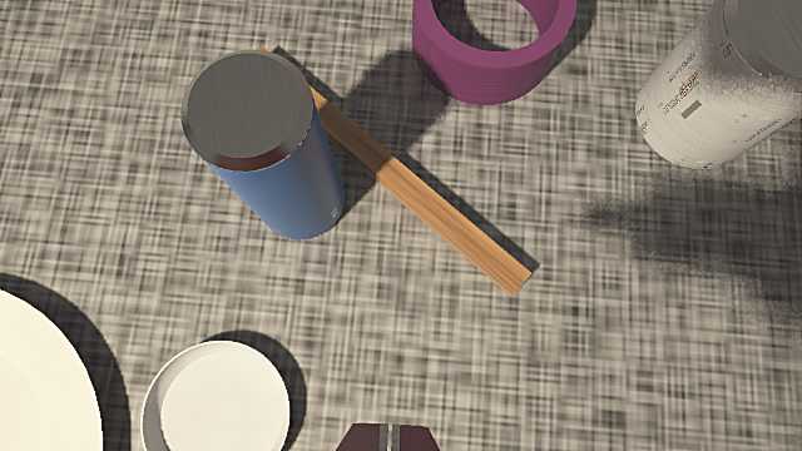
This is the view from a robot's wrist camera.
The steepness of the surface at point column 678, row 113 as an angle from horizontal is 90°.
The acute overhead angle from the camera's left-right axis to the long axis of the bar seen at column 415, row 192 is 42°.
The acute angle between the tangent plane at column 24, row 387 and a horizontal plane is 1°.
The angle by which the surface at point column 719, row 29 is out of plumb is 1°.
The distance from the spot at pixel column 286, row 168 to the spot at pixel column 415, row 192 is 12.0cm.
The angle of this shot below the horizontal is 76°.
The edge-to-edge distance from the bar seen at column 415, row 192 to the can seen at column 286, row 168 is 1.4cm.
